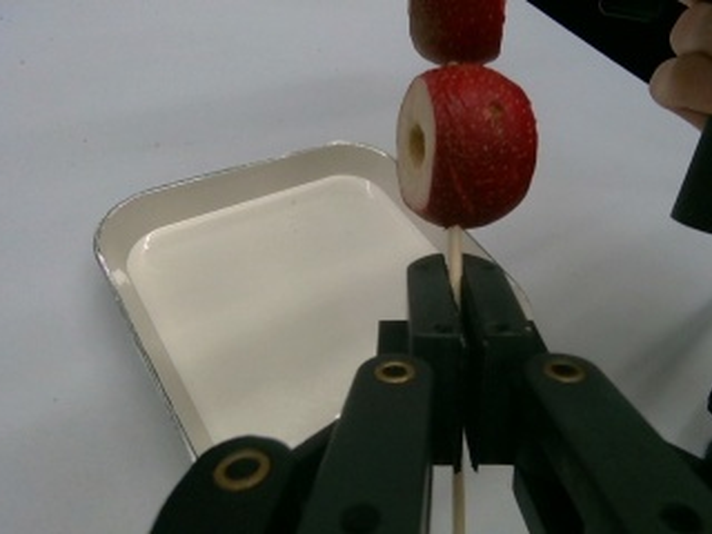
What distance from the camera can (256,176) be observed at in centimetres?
24.8

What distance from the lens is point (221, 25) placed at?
1.188 ft

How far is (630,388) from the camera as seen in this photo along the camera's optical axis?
21.5 cm

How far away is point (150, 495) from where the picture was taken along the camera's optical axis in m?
0.16

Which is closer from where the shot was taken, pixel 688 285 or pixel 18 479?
pixel 18 479

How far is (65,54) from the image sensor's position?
30.9 cm

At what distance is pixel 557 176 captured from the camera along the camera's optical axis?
31.2cm

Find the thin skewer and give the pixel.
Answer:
(452, 254)

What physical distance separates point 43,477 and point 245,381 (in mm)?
68

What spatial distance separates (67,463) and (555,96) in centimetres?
39.4

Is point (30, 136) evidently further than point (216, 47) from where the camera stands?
No

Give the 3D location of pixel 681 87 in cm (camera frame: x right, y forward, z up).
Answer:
(9.4, 13.0, 5.2)

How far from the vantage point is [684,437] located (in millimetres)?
202

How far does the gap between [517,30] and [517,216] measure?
27.1 centimetres

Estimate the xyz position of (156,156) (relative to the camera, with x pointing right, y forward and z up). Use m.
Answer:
(-0.104, 0.265, 0.058)

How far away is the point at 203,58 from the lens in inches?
13.00

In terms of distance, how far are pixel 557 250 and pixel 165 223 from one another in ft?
0.68

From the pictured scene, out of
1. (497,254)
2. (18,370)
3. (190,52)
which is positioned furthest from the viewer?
(190,52)
